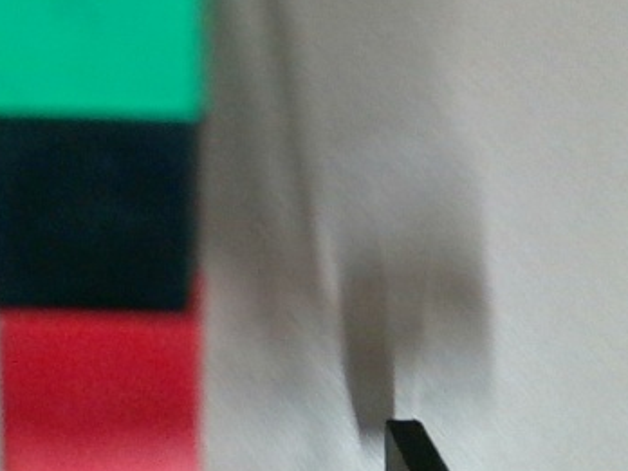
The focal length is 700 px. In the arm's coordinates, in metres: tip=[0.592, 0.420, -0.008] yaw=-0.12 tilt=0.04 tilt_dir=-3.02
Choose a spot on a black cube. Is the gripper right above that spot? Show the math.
Black cube: pixel (92, 212)
Where the gripper would land: (180, 433)
Error right in the picture ≈ -0.010 m
Error up in the picture ≈ 0.059 m
Picture right, in the arm's axes = (cos(yaw), sin(yaw)) = (cos(-0.12), sin(-0.12)) = (0.993, -0.120)
Picture up, in the arm's axes = (-sin(yaw), cos(yaw)) = (0.120, 0.993)
Move = error right × picture right + error up × picture up = -0.010 × (0.993, -0.120) + 0.059 × (0.120, 0.993) = (-0.003, 0.060) m
Target = tip + move = (0.592, 0.420) + (-0.003, 0.060) = (0.589, 0.480) m
Length of the move = √((-0.003)² + 0.060²) = 0.060 m
Lined up (within 0.02 m)? 0.060 ≥ 0.02, so no
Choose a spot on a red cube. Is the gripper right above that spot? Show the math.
Red cube: pixel (100, 406)
Where the gripper would land: (180, 433)
Error right in the picture ≈ -0.011 m
Error up in the picture ≈ 0.023 m
Picture right, in the arm's axes = (cos(yaw), sin(yaw)) = (cos(-0.12), sin(-0.12)) = (0.993, -0.120)
Picture up, in the arm's axes = (-sin(yaw), cos(yaw)) = (0.120, 0.993)
Move = error right × picture right + error up × picture up = -0.011 × (0.993, -0.120) + 0.023 × (0.120, 0.993) = (-0.008, 0.024) m
Target = tip + move = (0.592, 0.420) + (-0.008, 0.024) = (0.584, 0.444) m
Length of the move = √((-0.008)² + 0.024²) = 0.025 m
Lined up (within 0.02 m)? 0.025 ≥ 0.02, so no
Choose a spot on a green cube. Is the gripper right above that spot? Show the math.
Green cube: pixel (89, 2)
Where the gripper would land: (180, 433)
Error right in the picture ≈ -0.009 m
Error up in the picture ≈ 0.094 m
Picture right, in the arm's axes = (cos(yaw), sin(yaw)) = (cos(-0.12), sin(-0.12)) = (0.993, -0.120)
Picture up, in the arm's axes = (-sin(yaw), cos(yaw)) = (0.120, 0.993)
Move = error right × picture right + error up × picture up = -0.009 × (0.993, -0.120) + 0.094 × (0.120, 0.993) = (0.002, 0.094) m
Target = tip + move = (0.592, 0.420) + (0.002, 0.094) = (0.594, 0.514) m
Length of the move = √(0.002² + 0.094²) = 0.094 m
Lined up (within 0.02 m)? 0.094 ≥ 0.02, so no
